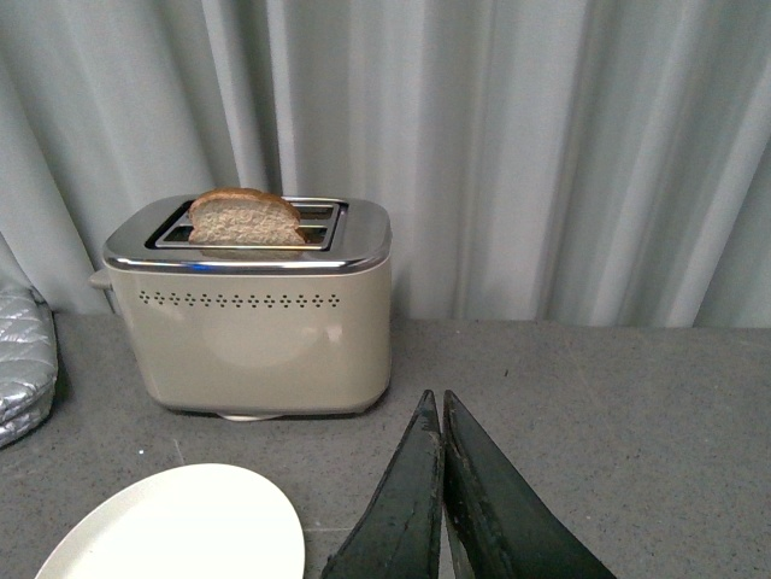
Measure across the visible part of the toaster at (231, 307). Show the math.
True size: about 23.8 cm
Edges: (118, 306), (389, 310)
Size in the image = sqrt((389 - 118)^2 + (310 - 306)^2) = 271 px
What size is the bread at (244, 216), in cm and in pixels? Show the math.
True size: about 9.3 cm
Edges: (189, 215), (299, 217)
Size in the image = sqrt((299 - 189)^2 + (217 - 215)^2) = 110 px
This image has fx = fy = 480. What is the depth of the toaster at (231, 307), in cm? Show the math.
Distance = focal length * true size / size in the image = 480 * 23.8 / 271 = 42.2 cm
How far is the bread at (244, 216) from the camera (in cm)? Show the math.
Distance = focal length * true size / size in the image = 480 * 9.3 / 110 = 40.6 cm
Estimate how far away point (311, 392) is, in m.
0.452
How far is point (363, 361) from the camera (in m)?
0.444
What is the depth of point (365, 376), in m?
0.456
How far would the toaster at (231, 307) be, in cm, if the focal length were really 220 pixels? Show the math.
Distance = focal length * true size / size in the image = 220 * 23.8 / 271 = 19.3 cm
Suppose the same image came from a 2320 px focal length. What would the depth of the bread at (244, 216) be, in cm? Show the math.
Distance = focal length * true size / size in the image = 2320 * 9.3 / 110 = 196.1 cm
